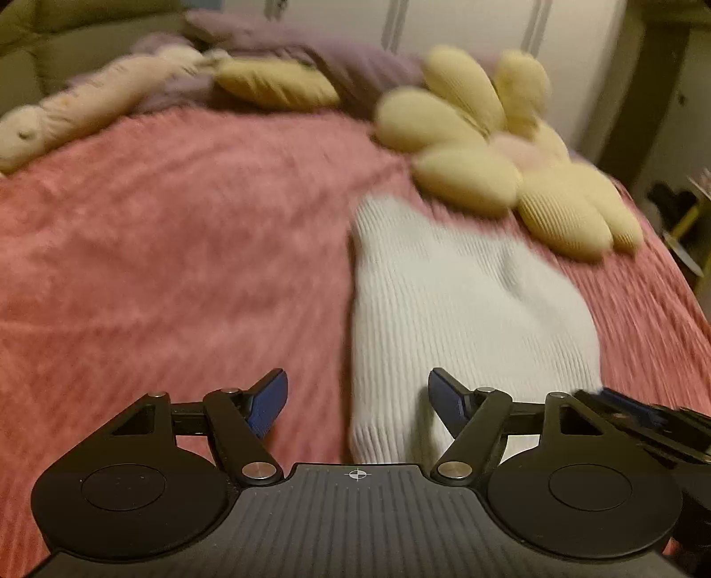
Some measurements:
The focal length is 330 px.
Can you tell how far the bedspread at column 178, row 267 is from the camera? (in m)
0.27 m
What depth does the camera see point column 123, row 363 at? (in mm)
190 mm
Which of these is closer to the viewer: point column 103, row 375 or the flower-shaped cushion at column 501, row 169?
point column 103, row 375
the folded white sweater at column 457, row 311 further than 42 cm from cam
no
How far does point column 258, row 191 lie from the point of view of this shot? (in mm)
368 mm
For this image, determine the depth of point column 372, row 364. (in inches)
7 in
